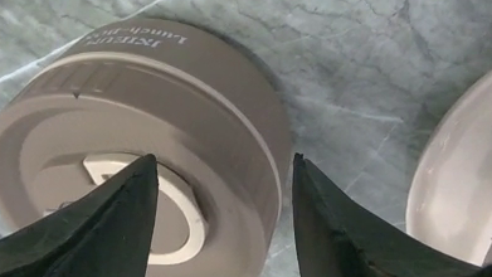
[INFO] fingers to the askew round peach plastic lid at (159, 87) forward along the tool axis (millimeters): 28
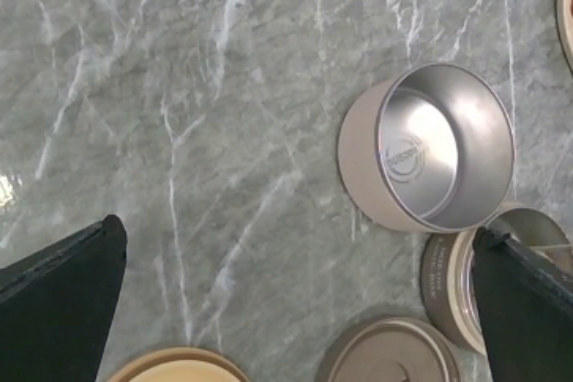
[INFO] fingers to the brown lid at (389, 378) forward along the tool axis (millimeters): 84
